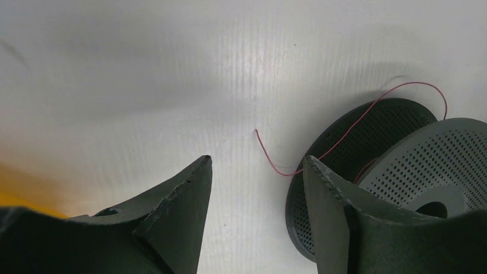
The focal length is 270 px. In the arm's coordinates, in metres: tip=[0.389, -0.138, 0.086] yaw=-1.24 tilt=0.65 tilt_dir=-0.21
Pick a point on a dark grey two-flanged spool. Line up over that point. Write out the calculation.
Dark grey two-flanged spool: at (443, 167)
Going straight down, the gripper lands at: (226, 129)
Gap right in the image ≈ 0.160 m
Gap up in the image ≈ -0.029 m
Image right, in the arm's axes = (cos(yaw), sin(yaw)) = (cos(-1.24), sin(-1.24)) = (0.325, -0.946)
Image up, in the arm's axes = (-sin(yaw), cos(yaw)) = (0.946, 0.325)
Move = gap right × image right + gap up × image up = 0.160 × (0.325, -0.946) + (-0.029) × (0.946, 0.325) = (0.025, -0.161) m
New position = tip + move = (0.389, -0.138) + (0.025, -0.161) = (0.414, -0.299) m
Distance to move = √(0.025² + (-0.161)²) = 0.163 m
Lined up to begin with (within 0.02 m)? 0.163 ≥ 0.02, so no
